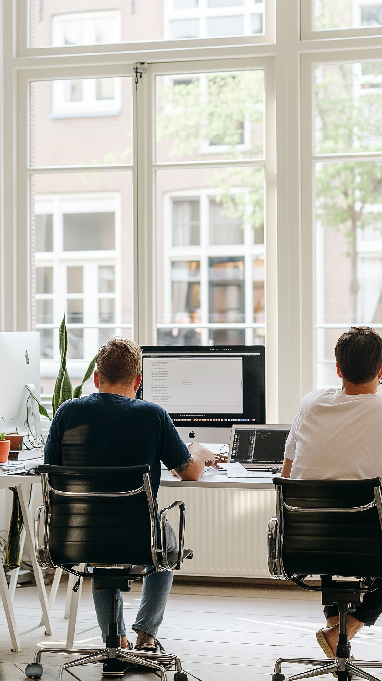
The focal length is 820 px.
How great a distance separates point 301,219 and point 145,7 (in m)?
1.46

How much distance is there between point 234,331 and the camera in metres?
4.51

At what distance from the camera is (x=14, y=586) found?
11.9 feet

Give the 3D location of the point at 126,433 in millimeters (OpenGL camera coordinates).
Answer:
(-215, -311, -2733)

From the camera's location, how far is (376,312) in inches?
172

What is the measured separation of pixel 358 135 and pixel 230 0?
102 centimetres

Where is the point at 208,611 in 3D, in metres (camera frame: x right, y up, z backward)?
(0.08, -1.26, -3.81)

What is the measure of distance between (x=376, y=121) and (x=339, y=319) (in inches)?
41.1

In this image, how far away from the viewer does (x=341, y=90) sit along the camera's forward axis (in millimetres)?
4365

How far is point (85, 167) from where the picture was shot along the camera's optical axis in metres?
4.62

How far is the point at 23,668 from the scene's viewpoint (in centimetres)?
306

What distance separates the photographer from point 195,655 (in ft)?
10.5

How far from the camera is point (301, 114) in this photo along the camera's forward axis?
14.4ft

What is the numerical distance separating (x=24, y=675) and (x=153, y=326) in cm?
206

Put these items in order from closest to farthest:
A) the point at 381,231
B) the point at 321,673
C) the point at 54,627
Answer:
the point at 321,673
the point at 54,627
the point at 381,231

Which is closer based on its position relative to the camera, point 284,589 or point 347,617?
point 347,617

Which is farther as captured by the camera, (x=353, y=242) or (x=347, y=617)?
(x=353, y=242)

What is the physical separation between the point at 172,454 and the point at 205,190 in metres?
2.08

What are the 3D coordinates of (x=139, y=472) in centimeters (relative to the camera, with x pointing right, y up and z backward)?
(-16, -41, -258)

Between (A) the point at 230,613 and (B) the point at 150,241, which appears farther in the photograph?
(B) the point at 150,241

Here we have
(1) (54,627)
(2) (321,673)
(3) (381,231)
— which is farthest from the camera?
(3) (381,231)

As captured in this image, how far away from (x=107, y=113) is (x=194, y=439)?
206 centimetres

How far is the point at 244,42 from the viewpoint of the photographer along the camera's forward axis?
441 cm
